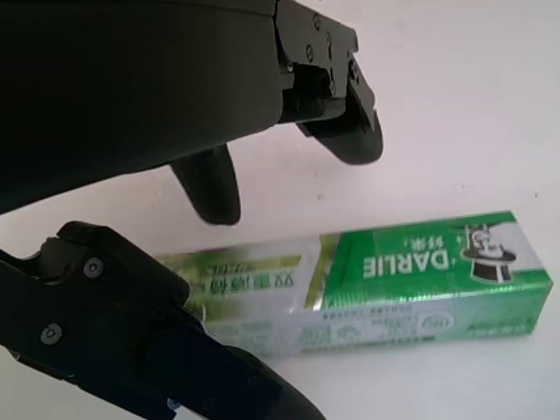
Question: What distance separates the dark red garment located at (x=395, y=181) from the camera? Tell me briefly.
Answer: I don't see a dark red garment.

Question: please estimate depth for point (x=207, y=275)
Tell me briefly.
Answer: About 17.3 cm.

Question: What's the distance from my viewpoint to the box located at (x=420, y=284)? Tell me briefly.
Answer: Looks like 16.2 cm.

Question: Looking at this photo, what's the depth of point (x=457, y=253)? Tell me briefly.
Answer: I'd say 16.7 cm.

